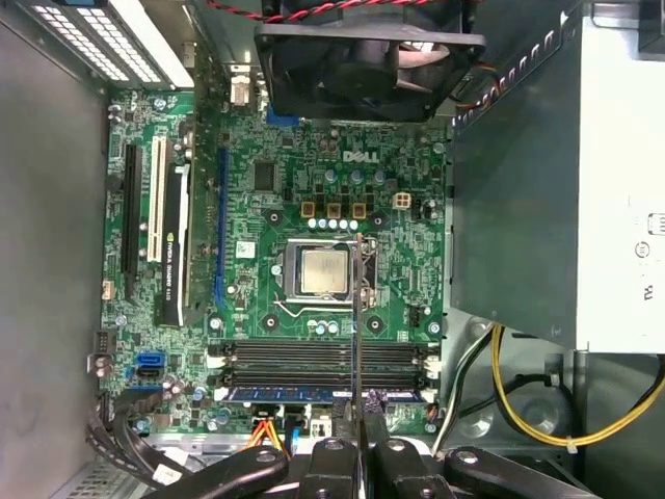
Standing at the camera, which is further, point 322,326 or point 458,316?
point 458,316

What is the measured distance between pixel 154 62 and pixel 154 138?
0.159 ft

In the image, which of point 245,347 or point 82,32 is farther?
point 245,347

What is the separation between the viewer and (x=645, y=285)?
16.2 centimetres

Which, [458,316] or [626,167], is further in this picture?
[458,316]

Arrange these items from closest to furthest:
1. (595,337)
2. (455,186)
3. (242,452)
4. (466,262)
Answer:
(242,452)
(595,337)
(466,262)
(455,186)

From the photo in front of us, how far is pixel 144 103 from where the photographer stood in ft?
0.961

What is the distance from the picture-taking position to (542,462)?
30.0 centimetres

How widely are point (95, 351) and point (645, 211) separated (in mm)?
318

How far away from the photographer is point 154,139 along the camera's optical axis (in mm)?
279

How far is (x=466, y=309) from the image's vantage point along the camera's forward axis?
0.929 ft

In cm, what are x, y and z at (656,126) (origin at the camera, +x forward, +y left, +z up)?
(16.4, -13.1, 5.2)

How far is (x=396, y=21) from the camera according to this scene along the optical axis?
0.516 ft

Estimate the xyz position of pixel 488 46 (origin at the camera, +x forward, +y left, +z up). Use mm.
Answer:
(207, -80, 106)

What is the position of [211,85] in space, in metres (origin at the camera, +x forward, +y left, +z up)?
(0.252, 0.074, 0.104)

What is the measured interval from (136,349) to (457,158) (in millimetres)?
269

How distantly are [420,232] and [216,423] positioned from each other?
20.0cm

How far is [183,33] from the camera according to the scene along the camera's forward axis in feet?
0.713

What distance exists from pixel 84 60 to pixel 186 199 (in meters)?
0.116

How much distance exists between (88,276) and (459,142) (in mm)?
277

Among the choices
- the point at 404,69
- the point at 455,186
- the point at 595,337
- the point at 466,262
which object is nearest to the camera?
the point at 595,337

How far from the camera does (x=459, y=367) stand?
0.295 meters

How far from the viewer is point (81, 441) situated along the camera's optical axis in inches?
10.77
